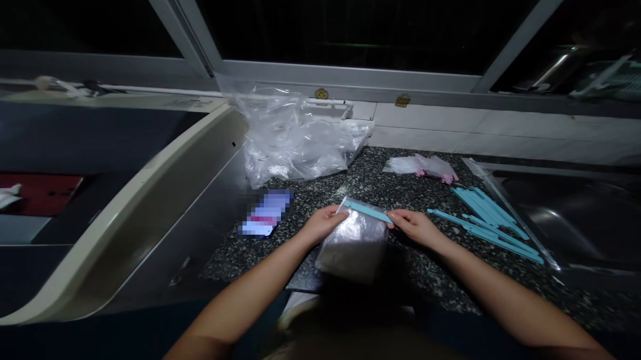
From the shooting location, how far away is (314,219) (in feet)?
1.015

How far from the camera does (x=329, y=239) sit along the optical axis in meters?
0.314

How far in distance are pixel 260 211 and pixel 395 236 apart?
32.2 centimetres

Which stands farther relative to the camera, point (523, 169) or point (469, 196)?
point (523, 169)

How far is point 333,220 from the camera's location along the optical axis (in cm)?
30.1

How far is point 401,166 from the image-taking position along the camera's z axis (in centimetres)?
52.9

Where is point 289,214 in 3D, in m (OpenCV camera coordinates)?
(-0.077, 0.114, 0.424)

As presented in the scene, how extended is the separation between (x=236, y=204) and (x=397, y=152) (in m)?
0.573

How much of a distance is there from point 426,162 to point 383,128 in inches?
8.63

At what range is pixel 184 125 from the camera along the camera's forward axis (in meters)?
0.365

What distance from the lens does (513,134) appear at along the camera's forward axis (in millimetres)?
496

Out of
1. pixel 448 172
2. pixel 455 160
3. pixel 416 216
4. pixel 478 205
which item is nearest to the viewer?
pixel 416 216

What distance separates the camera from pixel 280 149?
0.500m

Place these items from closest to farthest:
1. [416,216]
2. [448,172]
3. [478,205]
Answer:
[416,216], [478,205], [448,172]

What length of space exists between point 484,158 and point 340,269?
28.64 inches

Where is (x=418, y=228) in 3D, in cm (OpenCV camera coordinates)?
(16.6, 11.1, 27.0)

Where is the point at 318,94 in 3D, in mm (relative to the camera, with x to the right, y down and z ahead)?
(-4, -343, 518)

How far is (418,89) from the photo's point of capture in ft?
1.494

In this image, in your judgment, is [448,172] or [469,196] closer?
[469,196]

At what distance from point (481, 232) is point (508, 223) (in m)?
0.082

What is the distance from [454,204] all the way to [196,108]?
714 mm

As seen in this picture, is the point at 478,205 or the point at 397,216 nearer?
the point at 397,216

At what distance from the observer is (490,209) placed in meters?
0.391
